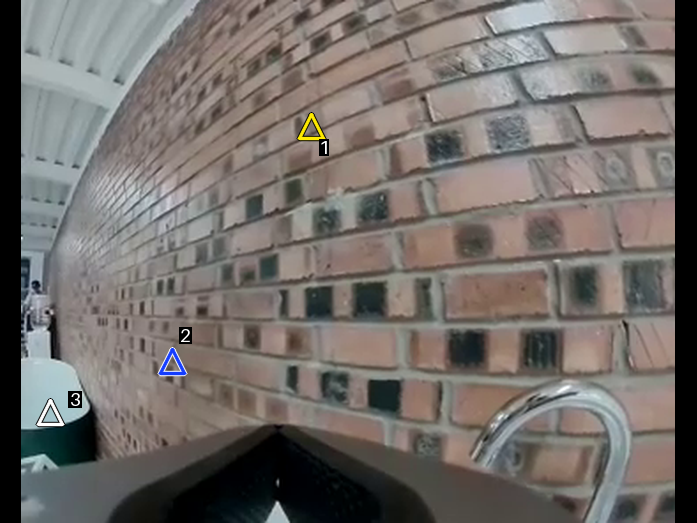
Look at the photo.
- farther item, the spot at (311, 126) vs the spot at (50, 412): The spot at (50, 412)
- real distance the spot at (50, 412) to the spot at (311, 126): 198.6 cm
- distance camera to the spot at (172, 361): 56.1 cm
